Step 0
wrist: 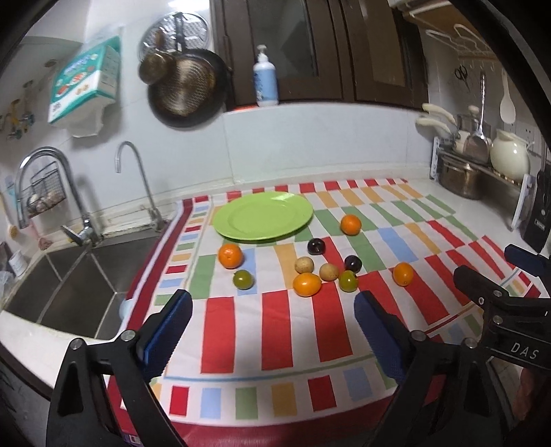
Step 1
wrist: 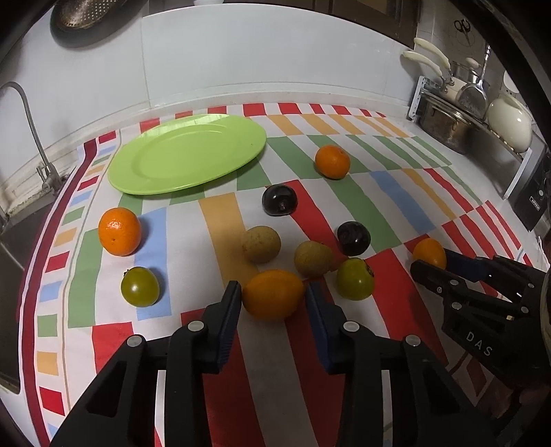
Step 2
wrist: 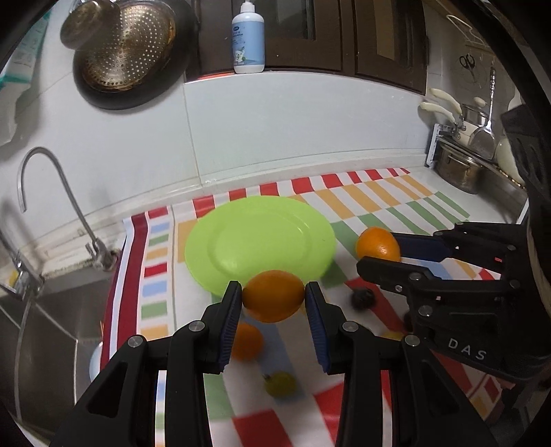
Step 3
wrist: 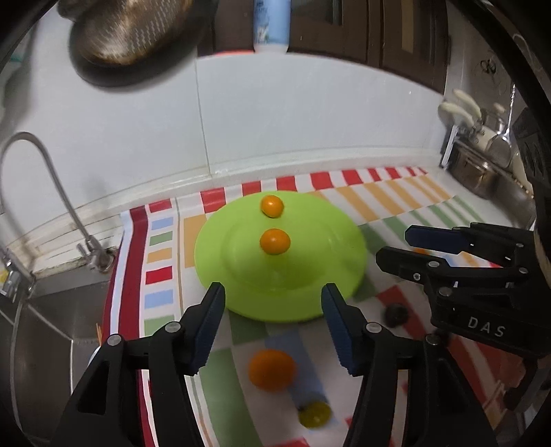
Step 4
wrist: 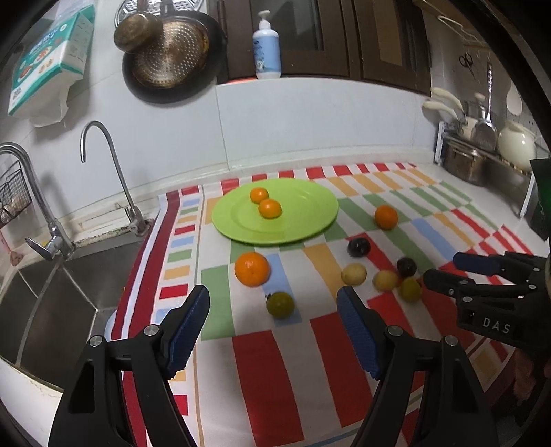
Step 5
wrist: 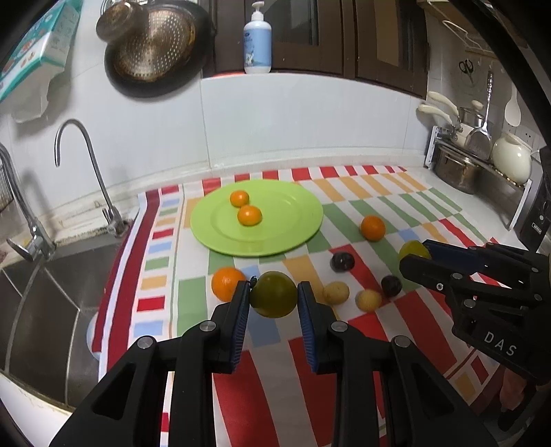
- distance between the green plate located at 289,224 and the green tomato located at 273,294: 22.9 cm
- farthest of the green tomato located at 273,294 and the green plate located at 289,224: the green plate
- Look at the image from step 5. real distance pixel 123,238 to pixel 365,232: 44.4 cm
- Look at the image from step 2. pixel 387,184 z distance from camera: 45.9 cm
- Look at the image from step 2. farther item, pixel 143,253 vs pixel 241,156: pixel 241,156
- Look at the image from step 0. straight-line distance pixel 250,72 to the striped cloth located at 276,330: 63.5 cm
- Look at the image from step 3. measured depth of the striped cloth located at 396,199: 36.9 cm
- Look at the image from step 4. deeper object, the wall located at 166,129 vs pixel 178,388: the wall located at 166,129
